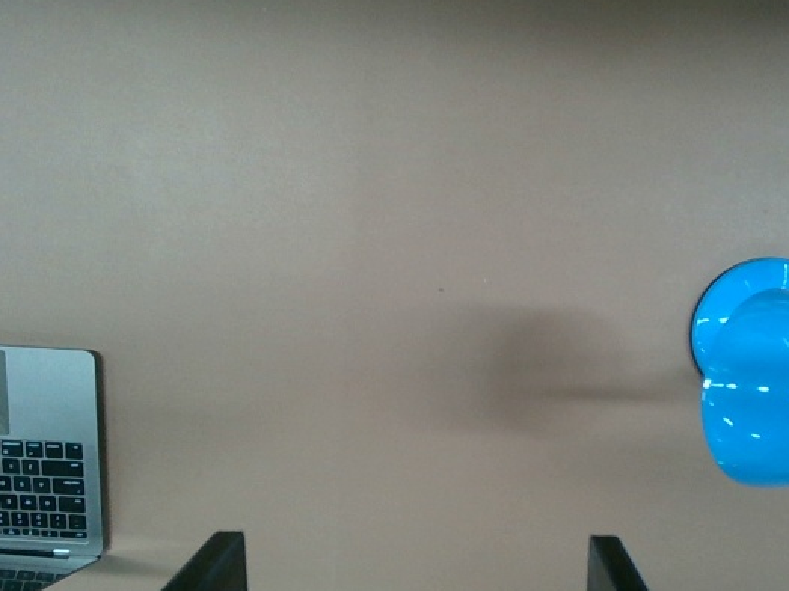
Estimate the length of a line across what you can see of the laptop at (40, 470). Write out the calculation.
Real span ≈ 21.9 cm
Opposite edges: (40, 349), (40, 588)
Apparent span = 588 - 349 = 239 px
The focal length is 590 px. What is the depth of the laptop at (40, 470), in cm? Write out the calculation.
Depth = focal length · real span / apparent span = 590 · 21.9 / 239 = 54.1 cm
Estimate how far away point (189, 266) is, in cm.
55.3
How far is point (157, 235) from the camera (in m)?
0.55
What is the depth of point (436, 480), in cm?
58.4
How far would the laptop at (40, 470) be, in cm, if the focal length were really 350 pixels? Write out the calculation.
Depth = focal length · real span / apparent span = 350 · 21.9 / 239 = 32.1 cm
